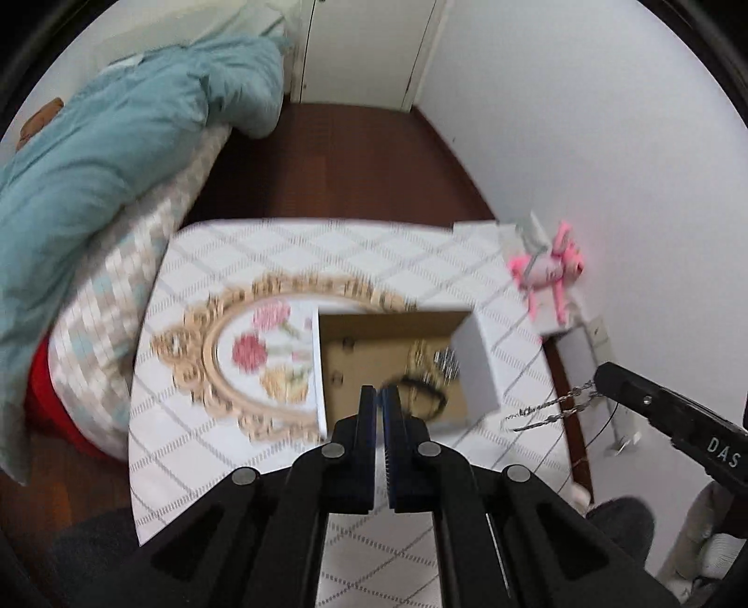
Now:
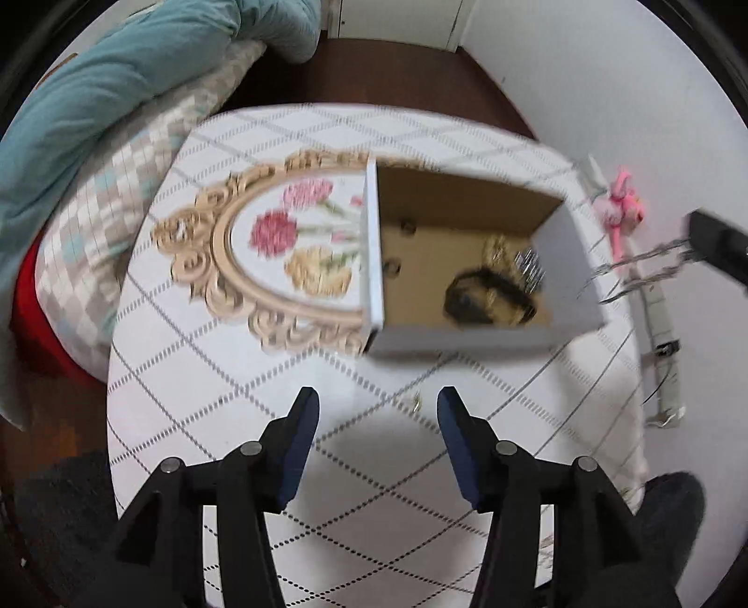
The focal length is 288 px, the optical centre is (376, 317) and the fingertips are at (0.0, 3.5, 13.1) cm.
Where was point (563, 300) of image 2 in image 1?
[472, 389]
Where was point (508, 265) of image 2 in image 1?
[428, 365]
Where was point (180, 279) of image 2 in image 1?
[182, 387]
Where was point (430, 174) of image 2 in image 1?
[357, 314]
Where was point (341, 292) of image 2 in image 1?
[302, 399]
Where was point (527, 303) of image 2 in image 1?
[441, 395]
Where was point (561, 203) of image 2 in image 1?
[468, 313]
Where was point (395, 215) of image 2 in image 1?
[338, 335]
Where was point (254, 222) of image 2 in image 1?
[233, 343]
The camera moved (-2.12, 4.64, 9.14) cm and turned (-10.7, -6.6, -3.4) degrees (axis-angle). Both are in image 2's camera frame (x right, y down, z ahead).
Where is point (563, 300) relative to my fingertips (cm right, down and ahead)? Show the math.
Same point in image 1: (472, 389)
Lens distortion: too large to triangulate
Depth by eye ≈ 21.4 cm
Right of the camera ≈ 16.4 cm
Down from the camera ≈ -1.5 cm
From the fingertips = (right, down, depth) - fingertips = (16.4, -1.5, 21.4) - (0.0, 3.5, 13.1) = (16.4, -5.0, 8.3) cm
If I closed now, would that point be between the fingertips? no
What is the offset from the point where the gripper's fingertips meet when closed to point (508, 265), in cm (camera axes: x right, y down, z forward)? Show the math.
Same point in image 1: (428, 365)
Lens distortion: too large to triangulate
Depth by eye ≈ 24.0 cm
Right of the camera ≈ 12.1 cm
Down from the camera ≈ -4.8 cm
From the fingertips = (right, down, depth) - fingertips = (12.1, -4.8, 24.0) - (0.0, 3.5, 13.1) = (12.1, -8.3, 10.9) cm
If I closed now, would that point be between the fingertips? no
